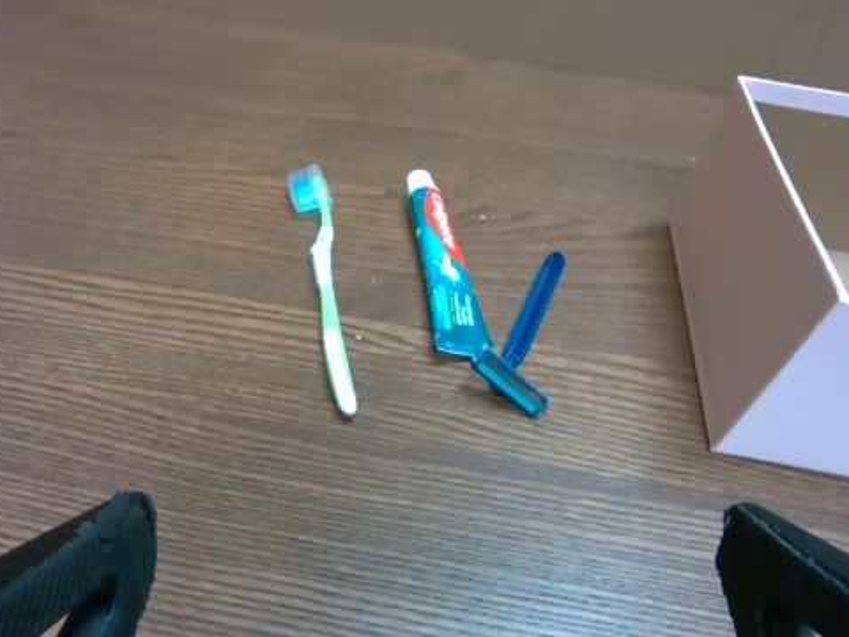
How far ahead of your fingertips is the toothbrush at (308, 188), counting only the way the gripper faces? Roughly 29.6 cm ahead of the tips.
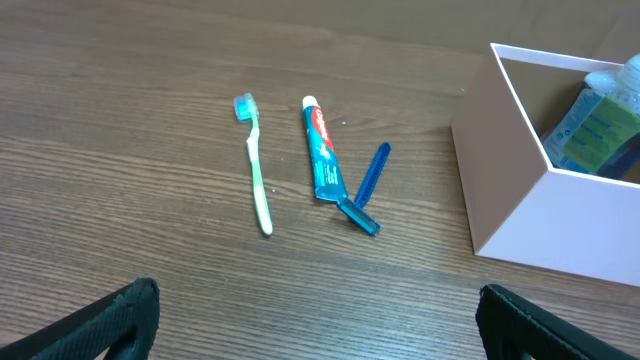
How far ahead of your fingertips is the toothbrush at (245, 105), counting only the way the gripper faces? Roughly 29.8 cm ahead of the tips.
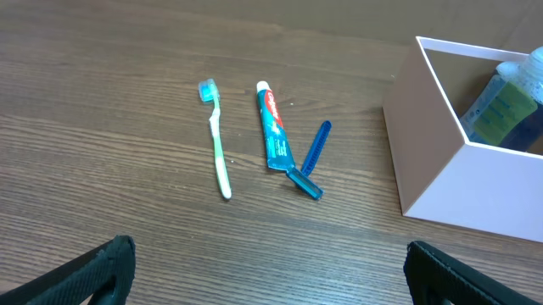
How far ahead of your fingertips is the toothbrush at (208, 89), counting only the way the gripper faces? Roughly 29.8 cm ahead of the tips.
